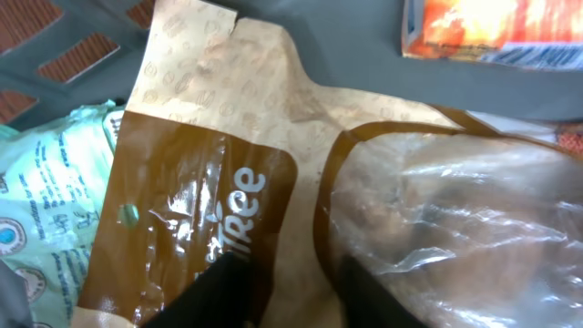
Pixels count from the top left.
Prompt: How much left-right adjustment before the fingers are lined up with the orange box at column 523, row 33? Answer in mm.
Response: right by 75 millimetres

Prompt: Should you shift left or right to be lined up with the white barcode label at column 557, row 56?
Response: right

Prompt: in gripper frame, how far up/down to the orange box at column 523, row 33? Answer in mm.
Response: up by 69 millimetres

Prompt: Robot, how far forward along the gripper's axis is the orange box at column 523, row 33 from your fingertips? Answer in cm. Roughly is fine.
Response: 3 centimetres

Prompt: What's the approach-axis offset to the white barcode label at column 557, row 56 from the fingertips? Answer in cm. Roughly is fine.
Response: 4 centimetres

